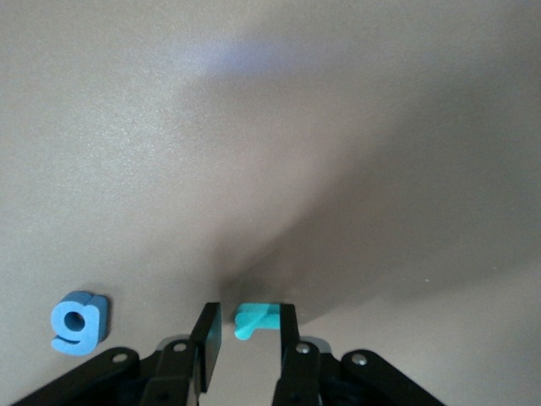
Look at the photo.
- camera-to-pixel <166, 211> distance: 0.152 m
- camera-to-pixel <149, 361> distance: 0.116 m
- camera-to-pixel <44, 251> distance: 0.158 m
